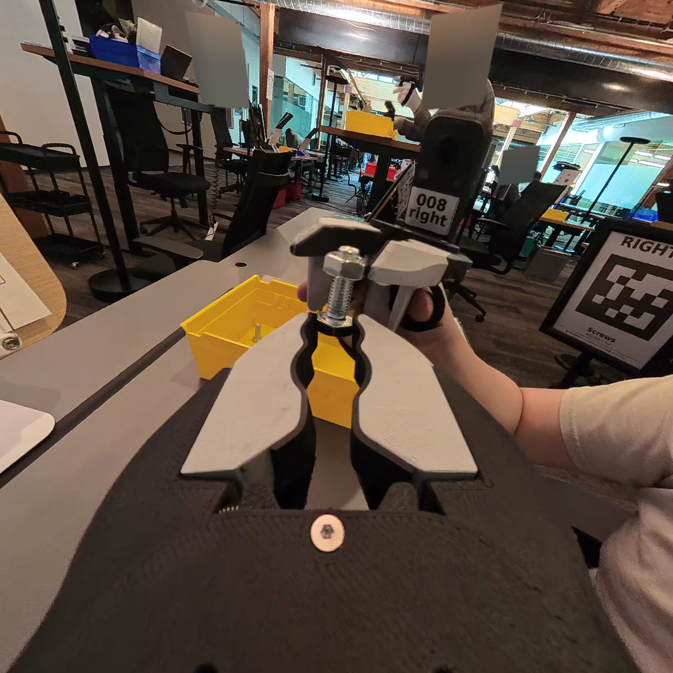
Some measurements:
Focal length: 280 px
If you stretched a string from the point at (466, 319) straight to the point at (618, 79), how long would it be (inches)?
~217 inches

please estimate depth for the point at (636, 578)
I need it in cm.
The depth is 26 centimetres.

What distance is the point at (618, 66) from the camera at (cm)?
Close to 416 centimetres.

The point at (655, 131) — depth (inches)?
Looks like 188 inches.

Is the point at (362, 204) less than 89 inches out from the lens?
No

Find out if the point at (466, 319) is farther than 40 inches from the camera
Yes

